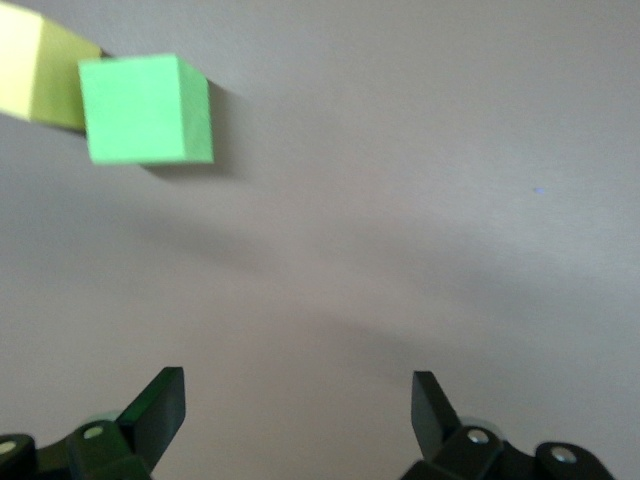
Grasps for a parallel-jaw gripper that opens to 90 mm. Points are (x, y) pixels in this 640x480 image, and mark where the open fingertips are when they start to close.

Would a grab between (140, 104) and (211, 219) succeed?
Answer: No

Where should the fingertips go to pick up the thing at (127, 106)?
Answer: [[120, 57], [196, 175]]

